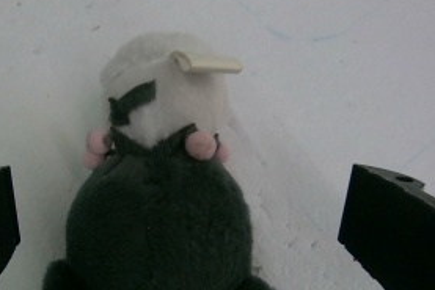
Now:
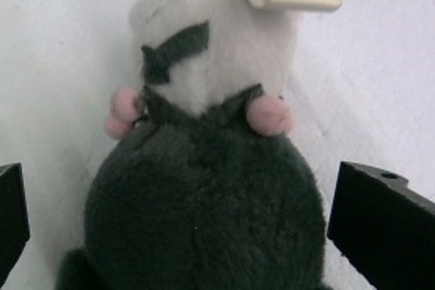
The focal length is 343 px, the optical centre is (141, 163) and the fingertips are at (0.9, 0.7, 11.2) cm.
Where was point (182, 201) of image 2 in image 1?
[138, 209]
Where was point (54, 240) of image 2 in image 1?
[40, 258]
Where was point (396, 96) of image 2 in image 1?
[317, 133]
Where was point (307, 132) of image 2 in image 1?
[248, 163]
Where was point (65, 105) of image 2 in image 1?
[50, 146]
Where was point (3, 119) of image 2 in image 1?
out of view
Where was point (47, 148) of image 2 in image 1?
[35, 181]
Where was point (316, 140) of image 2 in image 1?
[256, 169]
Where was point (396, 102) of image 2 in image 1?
[317, 138]
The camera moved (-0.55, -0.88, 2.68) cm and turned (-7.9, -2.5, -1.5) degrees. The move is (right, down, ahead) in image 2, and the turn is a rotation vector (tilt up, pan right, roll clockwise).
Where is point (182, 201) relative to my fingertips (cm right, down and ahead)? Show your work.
Match in image 1: (138, 209)
Lens distortion: small
With the camera's turn undone = (138, 209) rotated by (7.9, 2.5, 1.5) degrees = (152, 162)
Shift in y = 162 − 201 = -39 px
Pixels from centre = 162 − 163 = -1 px
Depth = (focal length × move down − pixels from centre × move ahead) ÷ shift = (343 × (-0.88) − (-1) × 2.68) ÷ (-39) = (-301.84 − (-2.68)) ÷ (-39) = -299.16 ÷ (-39) = 7.7 cm
Right of the camera = (x − centre x) × depth ÷ focal length = (182 − 141) × 7.7 ÷ 343 = 0.9 cm
Down from the camera = (y − centre y) × depth ÷ focal length = (201 − 163) × 7.7 ÷ 343 = 0.9 cm
Offset = (right, down, depth) − fingertips = (0.9, 0.9, 7.7) − (0.9, 0.7, 11.2) = (0.0, 0.2, -3.5) cm
Between the fingers? maybe
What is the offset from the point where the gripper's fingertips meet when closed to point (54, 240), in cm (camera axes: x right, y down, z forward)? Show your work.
Match in image 1: (40, 258)
Lens distortion: small
With the camera's turn undone = (40, 258) rotated by (7.9, 2.5, 1.5) degrees = (57, 205)
Shift in y = 205 − 240 = -35 px
Pixels from centre = 205 − 163 = 42 px
Depth = (focal length × move down − pixels from centre × move ahead) ÷ shift = (343 × (-0.88) − 42 × 2.68) ÷ (-35) = (-301.84 − 112.56) ÷ (-35) = -414.4 ÷ (-35) = 11.8 cm
Right of the camera = (x − centre x) × depth ÷ focal length = (54 − 141) × 11.8 ÷ 343 = -3.0 cm
Down from the camera = (y − centre y) × depth ÷ focal length = (240 − 163) × 11.8 ÷ 343 = 2.6 cm
Offset = (right, down, depth) − fingertips = (-3.0, 2.6, 11.8) − (0.9, 0.7, 11.2) = (-3.9, 1.9, 0.6) cm
Between the fingers? no
